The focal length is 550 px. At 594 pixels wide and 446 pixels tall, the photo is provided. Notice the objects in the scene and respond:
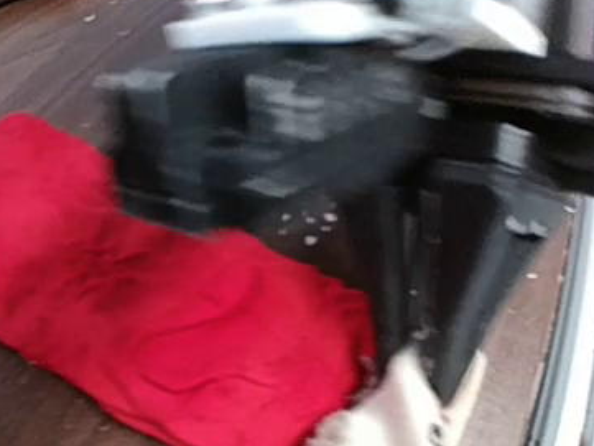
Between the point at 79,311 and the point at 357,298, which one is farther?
the point at 357,298

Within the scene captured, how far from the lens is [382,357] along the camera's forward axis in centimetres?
15.8

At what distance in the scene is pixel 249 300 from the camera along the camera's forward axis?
0.175 metres

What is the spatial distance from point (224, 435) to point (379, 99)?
10.5cm

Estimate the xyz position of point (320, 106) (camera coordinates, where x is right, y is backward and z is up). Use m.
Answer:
(0.003, -0.074, 0.016)

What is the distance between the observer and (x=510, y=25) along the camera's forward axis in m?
0.108

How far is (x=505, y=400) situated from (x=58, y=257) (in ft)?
0.544

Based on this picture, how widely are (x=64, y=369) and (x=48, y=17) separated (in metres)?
0.209

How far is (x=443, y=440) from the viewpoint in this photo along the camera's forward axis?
0.445 feet

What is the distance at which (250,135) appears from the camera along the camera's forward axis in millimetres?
70

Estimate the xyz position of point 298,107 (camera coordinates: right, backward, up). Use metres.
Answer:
(0.000, -0.071, 0.015)

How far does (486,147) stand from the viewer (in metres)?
0.121

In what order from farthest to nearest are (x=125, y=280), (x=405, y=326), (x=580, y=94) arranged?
(x=125, y=280), (x=405, y=326), (x=580, y=94)

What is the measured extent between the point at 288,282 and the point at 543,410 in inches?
4.27

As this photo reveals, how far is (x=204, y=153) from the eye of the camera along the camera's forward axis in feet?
0.226

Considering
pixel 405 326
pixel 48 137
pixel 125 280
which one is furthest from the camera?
pixel 48 137

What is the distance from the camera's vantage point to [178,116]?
6.8 centimetres

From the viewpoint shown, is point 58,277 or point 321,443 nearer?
point 321,443

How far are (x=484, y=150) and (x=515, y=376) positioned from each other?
0.111 m

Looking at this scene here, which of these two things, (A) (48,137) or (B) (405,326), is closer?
(B) (405,326)

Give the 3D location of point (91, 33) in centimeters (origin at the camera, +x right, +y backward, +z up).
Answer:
(-10.8, -26.9, 10.1)

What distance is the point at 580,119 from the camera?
115mm

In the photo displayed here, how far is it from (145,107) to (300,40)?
0.92 inches
